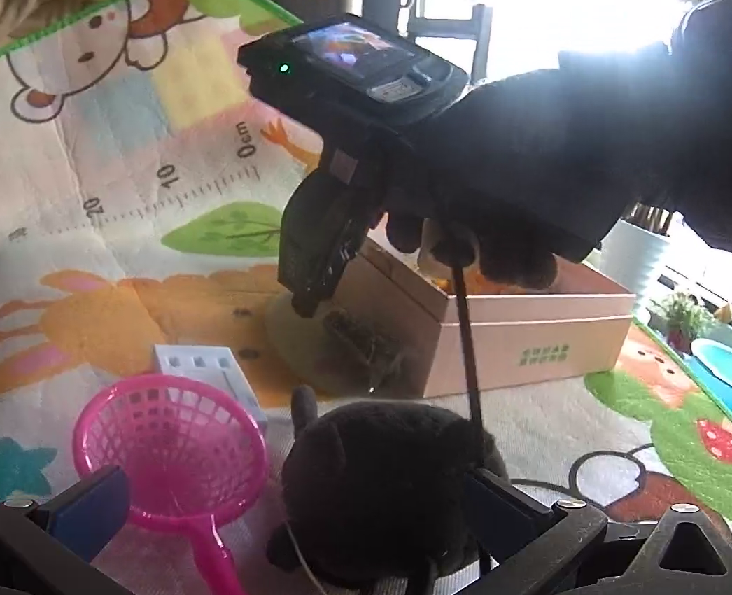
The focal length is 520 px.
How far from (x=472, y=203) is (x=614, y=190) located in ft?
0.213

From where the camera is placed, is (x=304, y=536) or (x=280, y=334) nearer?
(x=304, y=536)

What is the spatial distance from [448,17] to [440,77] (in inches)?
125.86

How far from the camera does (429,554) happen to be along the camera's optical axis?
0.167 m

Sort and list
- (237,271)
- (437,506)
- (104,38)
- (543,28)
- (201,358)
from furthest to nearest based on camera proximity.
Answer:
(543,28)
(104,38)
(237,271)
(201,358)
(437,506)

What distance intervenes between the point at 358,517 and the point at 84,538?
94mm

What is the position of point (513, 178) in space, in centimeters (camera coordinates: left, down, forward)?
(-6.4, -5.1, 21.5)

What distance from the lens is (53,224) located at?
537mm

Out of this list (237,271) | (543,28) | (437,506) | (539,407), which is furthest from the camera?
(543,28)

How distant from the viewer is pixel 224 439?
223 mm

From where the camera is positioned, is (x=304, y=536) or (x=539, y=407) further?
(x=539, y=407)

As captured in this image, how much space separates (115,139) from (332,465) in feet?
1.820

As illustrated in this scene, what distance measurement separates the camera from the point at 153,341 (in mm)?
325

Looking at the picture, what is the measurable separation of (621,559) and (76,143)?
26.22 inches

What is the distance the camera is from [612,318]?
375 millimetres

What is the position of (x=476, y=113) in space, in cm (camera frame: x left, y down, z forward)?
(-4.9, -7.8, 21.2)

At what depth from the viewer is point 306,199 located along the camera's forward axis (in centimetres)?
24.8

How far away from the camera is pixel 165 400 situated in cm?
22.3

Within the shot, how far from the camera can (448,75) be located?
24.0 centimetres

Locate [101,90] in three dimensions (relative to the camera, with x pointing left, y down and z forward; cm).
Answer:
(31.4, -26.4, 55.1)

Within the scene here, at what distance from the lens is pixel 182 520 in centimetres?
16.7

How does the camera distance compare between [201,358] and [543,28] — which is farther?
[543,28]

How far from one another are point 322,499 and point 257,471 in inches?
1.97
